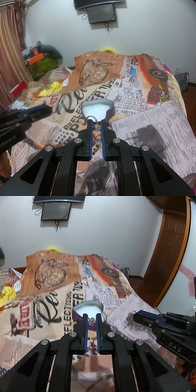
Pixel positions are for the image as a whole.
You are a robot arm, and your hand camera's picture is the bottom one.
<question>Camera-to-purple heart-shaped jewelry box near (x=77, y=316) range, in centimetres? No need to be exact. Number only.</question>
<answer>24</answer>
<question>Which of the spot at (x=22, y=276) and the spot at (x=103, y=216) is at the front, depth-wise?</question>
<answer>spot at (x=22, y=276)</answer>
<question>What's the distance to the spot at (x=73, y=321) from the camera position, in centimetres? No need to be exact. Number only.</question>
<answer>26</answer>
